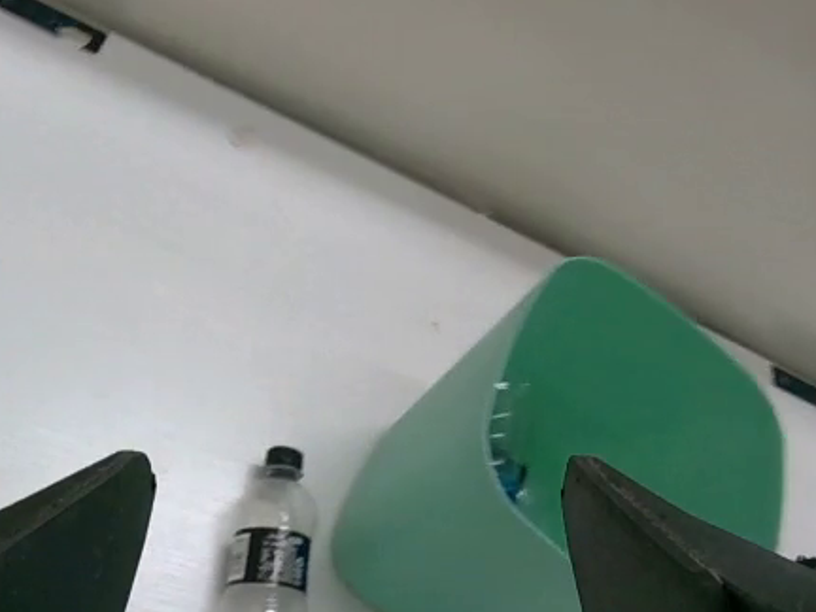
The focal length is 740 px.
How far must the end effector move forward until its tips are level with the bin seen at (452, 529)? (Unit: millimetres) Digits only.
127

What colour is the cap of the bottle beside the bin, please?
Black.

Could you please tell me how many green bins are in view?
There is one green bin.

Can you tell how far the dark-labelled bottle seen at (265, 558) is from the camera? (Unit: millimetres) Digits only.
516

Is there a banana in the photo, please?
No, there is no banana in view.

